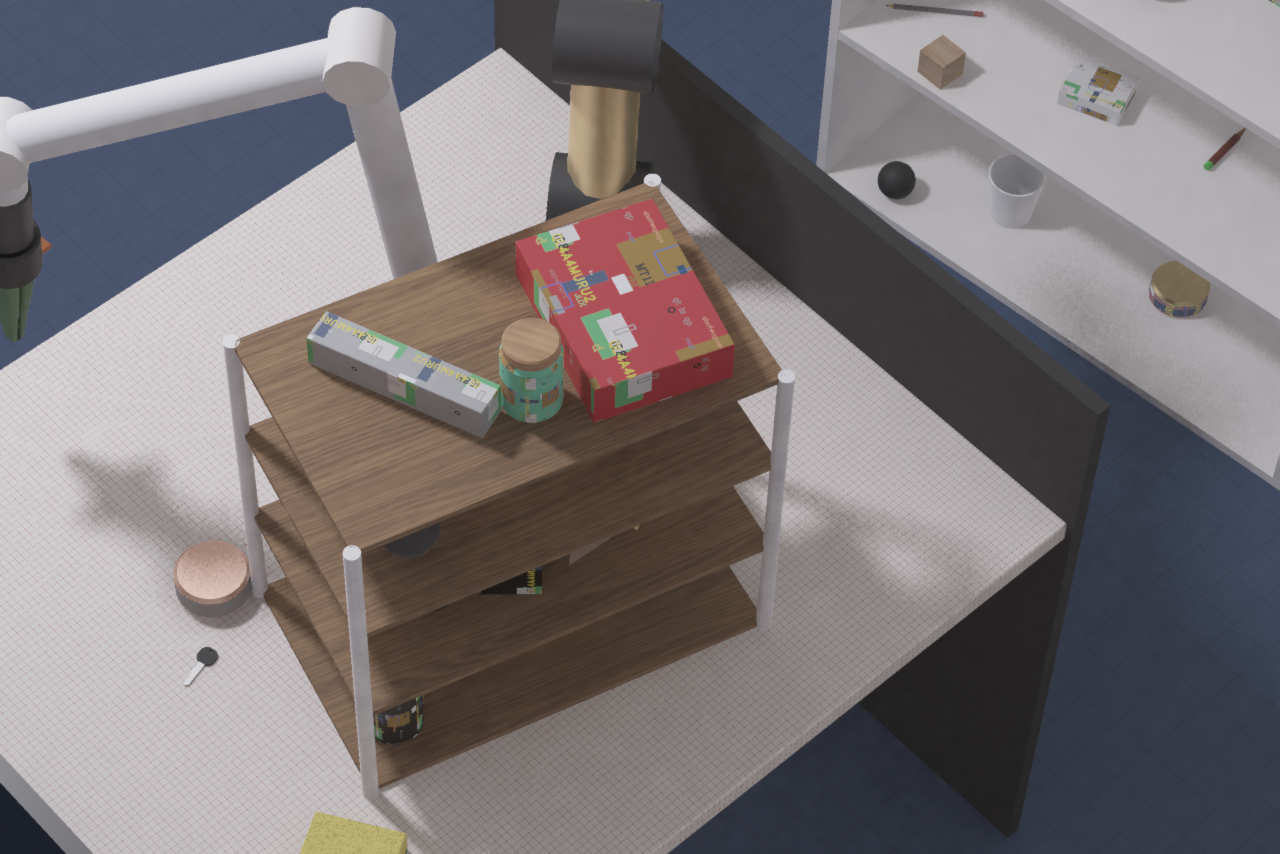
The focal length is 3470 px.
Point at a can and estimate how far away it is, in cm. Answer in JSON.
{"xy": [212, 579], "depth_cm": 383.5}
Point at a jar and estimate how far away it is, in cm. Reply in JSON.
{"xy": [531, 370], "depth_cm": 338.2}
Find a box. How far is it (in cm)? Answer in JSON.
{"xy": [404, 374], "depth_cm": 343.3}
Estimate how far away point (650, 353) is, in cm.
344.0
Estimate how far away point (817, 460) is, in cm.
399.5
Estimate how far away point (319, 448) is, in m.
3.428
